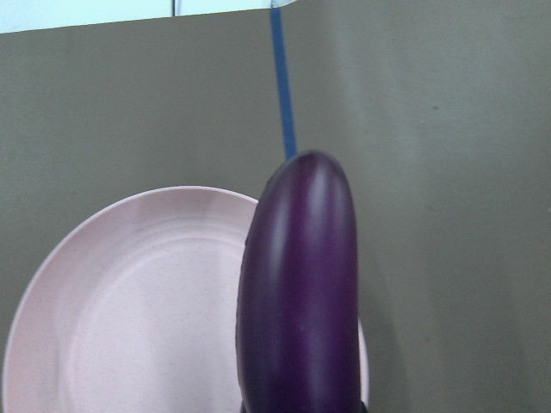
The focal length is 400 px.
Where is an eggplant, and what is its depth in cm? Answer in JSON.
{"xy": [302, 285], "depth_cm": 12.8}
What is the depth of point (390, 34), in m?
0.340
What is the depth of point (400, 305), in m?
0.274
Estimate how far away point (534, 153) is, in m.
0.301
